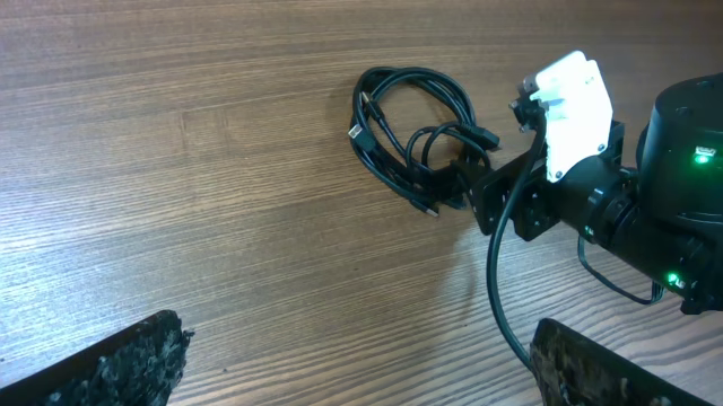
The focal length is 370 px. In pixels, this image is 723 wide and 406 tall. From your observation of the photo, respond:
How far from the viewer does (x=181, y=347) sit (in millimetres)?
95

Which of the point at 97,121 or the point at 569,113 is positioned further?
the point at 97,121

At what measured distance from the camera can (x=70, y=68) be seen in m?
0.312

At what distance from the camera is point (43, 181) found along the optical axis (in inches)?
11.19

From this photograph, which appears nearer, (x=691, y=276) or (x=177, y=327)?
(x=177, y=327)

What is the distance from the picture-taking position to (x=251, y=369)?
28.8 cm

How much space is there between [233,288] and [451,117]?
0.921ft

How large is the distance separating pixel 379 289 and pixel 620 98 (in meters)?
0.423

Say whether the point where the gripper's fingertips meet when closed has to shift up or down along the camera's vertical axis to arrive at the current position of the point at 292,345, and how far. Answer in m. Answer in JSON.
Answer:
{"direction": "down", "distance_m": 0.083}

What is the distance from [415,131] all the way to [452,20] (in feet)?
0.539

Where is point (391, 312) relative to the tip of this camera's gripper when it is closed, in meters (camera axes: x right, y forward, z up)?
(0.027, 0.234, -0.065)

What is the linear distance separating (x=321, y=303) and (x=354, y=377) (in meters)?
0.067

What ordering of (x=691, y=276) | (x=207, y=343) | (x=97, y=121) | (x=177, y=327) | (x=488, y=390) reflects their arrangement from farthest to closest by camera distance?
1. (x=488, y=390)
2. (x=97, y=121)
3. (x=207, y=343)
4. (x=691, y=276)
5. (x=177, y=327)

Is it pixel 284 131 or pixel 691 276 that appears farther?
pixel 284 131

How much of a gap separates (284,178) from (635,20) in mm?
572

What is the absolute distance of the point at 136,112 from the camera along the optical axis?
0.316 m

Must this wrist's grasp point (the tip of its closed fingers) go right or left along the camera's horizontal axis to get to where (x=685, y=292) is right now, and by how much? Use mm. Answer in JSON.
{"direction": "right", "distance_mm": 187}

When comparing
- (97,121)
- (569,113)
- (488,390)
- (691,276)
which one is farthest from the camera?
(488,390)

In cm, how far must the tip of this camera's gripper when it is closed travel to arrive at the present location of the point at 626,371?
5.7

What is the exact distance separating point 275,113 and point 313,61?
73mm

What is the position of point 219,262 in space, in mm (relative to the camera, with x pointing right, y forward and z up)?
(-118, 303, -48)

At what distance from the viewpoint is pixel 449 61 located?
1.384 feet

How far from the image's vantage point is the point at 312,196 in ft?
1.108

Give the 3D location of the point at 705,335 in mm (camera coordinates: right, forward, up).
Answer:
(396, 418, -152)

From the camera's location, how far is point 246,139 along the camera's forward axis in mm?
336

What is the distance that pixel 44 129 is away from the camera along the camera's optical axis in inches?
11.58

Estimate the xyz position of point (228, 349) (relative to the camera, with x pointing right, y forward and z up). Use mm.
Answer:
(-105, 288, -115)
